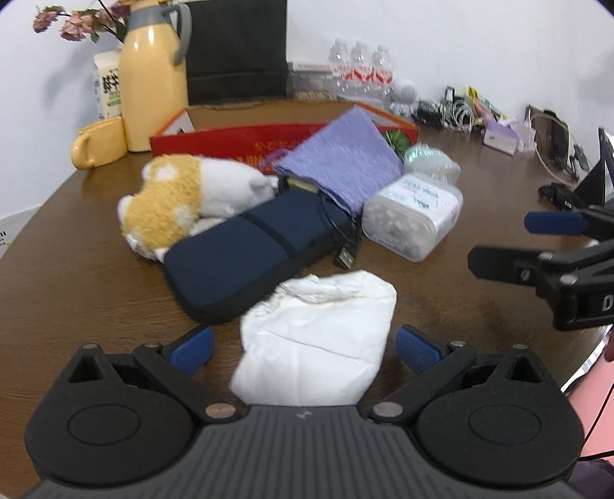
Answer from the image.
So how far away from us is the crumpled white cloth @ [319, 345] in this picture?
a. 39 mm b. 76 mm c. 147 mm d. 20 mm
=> c
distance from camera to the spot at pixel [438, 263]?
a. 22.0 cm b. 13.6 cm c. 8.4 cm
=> a
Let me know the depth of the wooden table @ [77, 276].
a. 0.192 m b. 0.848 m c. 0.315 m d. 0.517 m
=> a
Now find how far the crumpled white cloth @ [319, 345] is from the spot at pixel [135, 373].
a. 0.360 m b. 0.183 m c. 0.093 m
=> c
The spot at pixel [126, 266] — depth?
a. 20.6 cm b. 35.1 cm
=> a
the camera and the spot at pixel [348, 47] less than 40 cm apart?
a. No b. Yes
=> a
